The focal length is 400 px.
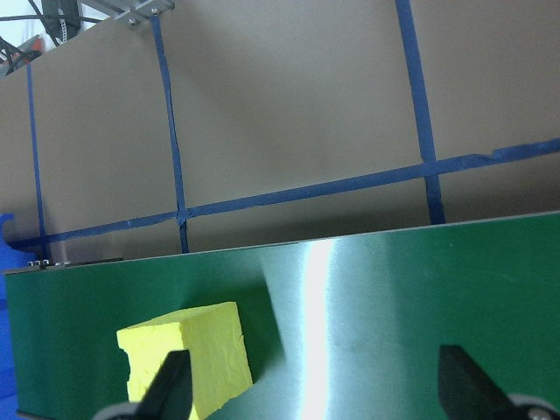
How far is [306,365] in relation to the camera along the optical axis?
0.27 metres

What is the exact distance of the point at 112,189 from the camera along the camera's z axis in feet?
1.50

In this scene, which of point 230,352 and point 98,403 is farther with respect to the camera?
point 98,403

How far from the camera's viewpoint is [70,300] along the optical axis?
387 mm

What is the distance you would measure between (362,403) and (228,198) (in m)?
0.21

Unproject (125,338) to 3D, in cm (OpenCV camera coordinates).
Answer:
(-10.5, 8.6, 26.9)

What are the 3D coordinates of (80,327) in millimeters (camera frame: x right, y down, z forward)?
(-192, 111, 380)

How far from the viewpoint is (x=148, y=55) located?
427 millimetres

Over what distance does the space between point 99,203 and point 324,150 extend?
285 millimetres

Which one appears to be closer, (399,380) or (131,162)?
(399,380)

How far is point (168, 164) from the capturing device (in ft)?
1.36

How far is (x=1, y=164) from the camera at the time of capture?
1.875 feet

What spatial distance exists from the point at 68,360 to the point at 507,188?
0.41 m

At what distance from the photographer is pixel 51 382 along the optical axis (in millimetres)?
404

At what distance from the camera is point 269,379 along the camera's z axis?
28.2 centimetres

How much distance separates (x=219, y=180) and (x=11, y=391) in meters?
0.35

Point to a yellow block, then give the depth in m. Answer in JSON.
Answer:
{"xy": [216, 357], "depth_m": 0.265}

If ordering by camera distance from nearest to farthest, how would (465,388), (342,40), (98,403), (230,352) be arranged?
(465,388), (230,352), (342,40), (98,403)
